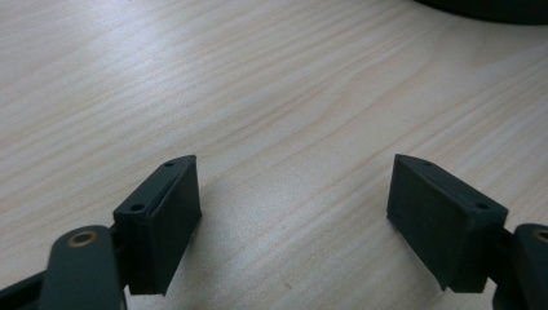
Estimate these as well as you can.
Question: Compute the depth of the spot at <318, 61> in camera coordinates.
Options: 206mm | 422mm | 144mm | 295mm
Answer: 144mm

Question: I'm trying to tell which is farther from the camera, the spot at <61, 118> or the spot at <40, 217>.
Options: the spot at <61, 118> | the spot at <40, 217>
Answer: the spot at <61, 118>

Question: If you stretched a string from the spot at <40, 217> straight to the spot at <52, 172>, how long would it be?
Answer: 19mm

